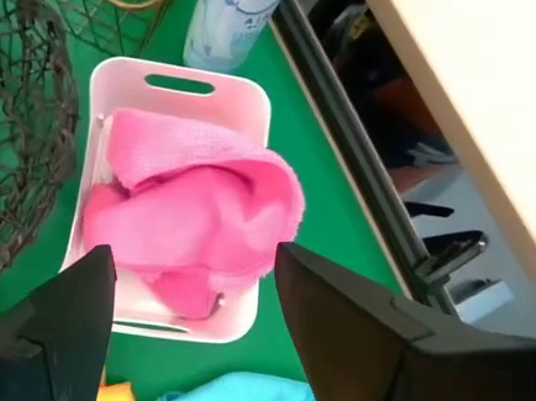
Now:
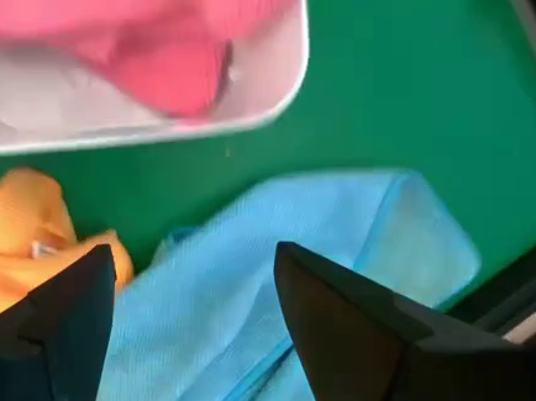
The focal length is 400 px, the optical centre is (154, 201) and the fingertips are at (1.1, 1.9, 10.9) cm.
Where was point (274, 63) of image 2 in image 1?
[240, 310]
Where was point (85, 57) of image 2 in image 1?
[144, 279]
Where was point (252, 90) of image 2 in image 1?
[227, 320]
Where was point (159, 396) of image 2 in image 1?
out of view
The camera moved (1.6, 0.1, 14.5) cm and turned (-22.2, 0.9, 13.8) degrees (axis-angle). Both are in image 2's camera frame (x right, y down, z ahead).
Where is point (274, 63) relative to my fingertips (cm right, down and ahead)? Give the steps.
Same point in image 1: (240, 310)
Lens distortion: small
With the camera's turn undone = (240, 310) rotated by (22.2, -0.9, -13.8) degrees = (236, 131)
Shift in y = 131 - 63 = 68 px
Pixels from centre = 131 - 201 = -70 px
Depth = (focal length * move down - pixels from centre * move ahead) / shift = (400 * 0.1 - (-70) * 14.5) / 68 = (40 - (-1015)) / 68 = 1055 / 68 = 15.5 cm
Right of the camera = (x - centre x) * depth / focal length = (274 - 154) * 15.5 / 400 = 4.7 cm
Down from the camera = (y - centre y) * depth / focal length = (63 - 201) * 15.5 / 400 = -5.3 cm
Offset = (right, down, depth) - fingertips = (4.7, -5.3, 15.5) - (1.1, 1.9, 10.9) = (3.6, -7.2, 4.6) cm
If I closed now, would that point be between the fingertips? no
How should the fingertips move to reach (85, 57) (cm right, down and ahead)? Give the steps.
Same point in image 1: (144, 279)
Lens distortion: small
With the camera's turn undone = (144, 279) rotated by (22.2, -0.9, -13.8) degrees = (138, 124)
Shift in y = 124 - 57 = 67 px
Pixels from centre = 124 - 201 = -77 px
Depth = (focal length * move down - pixels from centre * move ahead) / shift = (400 * 0.1 - (-77) * 14.5) / 67 = (40 - (-1116.5)) / 67 = 1156.5 / 67 = 17.3 cm
Right of the camera = (x - centre x) * depth / focal length = (85 - 154) * 17.3 / 400 = -3.0 cm
Down from the camera = (y - centre y) * depth / focal length = (57 - 201) * 17.3 / 400 = -6.2 cm
Offset = (right, down, depth) - fingertips = (-3.0, -6.2, 17.3) - (1.1, 1.9, 10.9) = (-4.1, -8.1, 6.4) cm
If I closed now, would that point be between the fingertips? no
